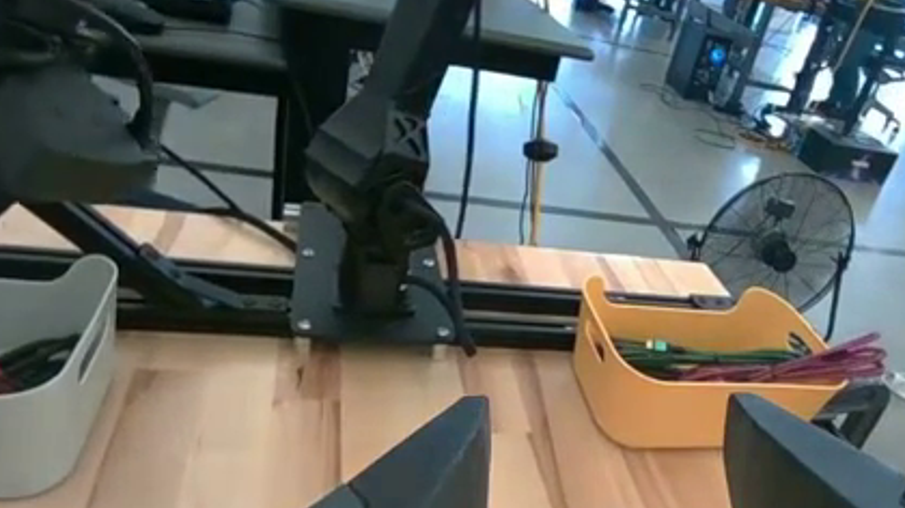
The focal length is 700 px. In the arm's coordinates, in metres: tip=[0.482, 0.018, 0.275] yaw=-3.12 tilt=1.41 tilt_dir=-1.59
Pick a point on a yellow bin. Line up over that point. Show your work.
Yellow bin: pixel (651, 414)
Where the gripper would land: below the image
Gap right in the image ~ 0.122 m
Gap up in the image ~ 0.313 m
Image right, in the arm's axes = (cos(yaw), sin(yaw)) = (cos(-3.12), sin(-3.12)) = (-1.000, -0.022)
Image up, in the arm's axes = (-sin(yaw), cos(yaw)) = (0.022, -1.000)
Move = gap right * image right + gap up * image up = 0.122 * (-1.000, -0.022) + 0.313 * (0.022, -1.000) = (-0.115, -0.316) m
Goal = tip + move = (0.482, 0.018) + (-0.115, -0.316) = (0.367, -0.298) m
Length of the move = sqrt((-0.115)**2 + (-0.316)**2) = 0.336 m
Lined up to begin with (within 0.02 m)? 0.336 >= 0.02, so no
